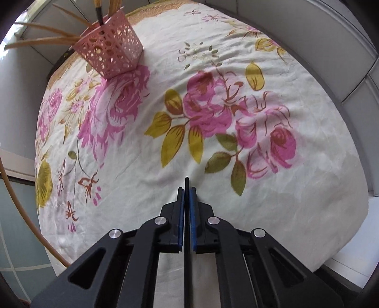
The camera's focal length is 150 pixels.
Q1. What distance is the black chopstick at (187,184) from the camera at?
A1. 12.9 cm

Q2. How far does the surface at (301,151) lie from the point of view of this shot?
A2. 11.2 cm

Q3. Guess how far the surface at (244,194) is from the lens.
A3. 11.8 cm

